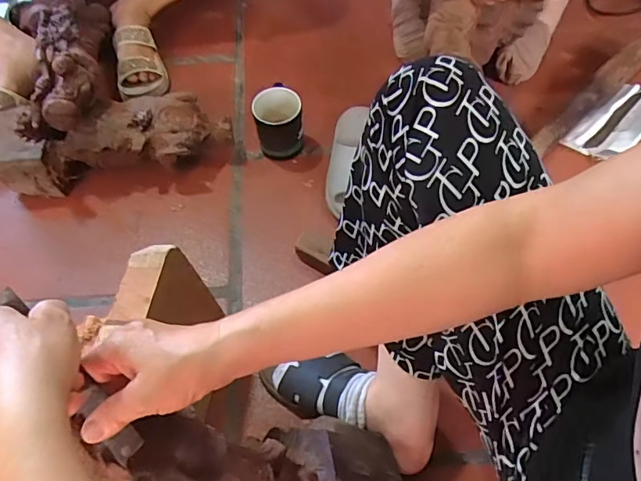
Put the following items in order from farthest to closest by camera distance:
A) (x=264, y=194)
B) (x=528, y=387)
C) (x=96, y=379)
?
1. (x=264, y=194)
2. (x=528, y=387)
3. (x=96, y=379)

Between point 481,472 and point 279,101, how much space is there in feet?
2.044

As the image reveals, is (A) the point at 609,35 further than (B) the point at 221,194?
Yes

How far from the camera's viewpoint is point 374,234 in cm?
46.0

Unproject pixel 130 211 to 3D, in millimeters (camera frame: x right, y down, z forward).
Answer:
(-317, -49, 805)

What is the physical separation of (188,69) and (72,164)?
1.076 ft

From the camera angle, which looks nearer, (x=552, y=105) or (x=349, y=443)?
(x=349, y=443)

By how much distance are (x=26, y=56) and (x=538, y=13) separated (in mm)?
920

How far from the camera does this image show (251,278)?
0.743 m

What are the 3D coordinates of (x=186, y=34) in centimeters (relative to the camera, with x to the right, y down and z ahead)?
(-29.7, -45.6, 107.2)

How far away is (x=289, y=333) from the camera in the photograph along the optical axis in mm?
318

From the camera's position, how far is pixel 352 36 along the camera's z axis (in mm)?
985

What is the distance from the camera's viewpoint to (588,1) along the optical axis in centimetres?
105.8

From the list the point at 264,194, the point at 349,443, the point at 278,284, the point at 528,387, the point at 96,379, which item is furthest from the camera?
the point at 264,194

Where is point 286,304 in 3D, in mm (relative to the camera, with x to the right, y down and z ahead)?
(-22, 42, 317)

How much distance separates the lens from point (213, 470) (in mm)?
380

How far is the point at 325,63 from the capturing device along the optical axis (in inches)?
36.37

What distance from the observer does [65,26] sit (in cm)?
80.6

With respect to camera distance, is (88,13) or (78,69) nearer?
(78,69)

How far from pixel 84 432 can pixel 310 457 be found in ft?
0.728

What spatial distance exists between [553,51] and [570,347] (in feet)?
2.499

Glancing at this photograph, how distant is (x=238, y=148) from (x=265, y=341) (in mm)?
618

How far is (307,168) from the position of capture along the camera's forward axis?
83.3 cm
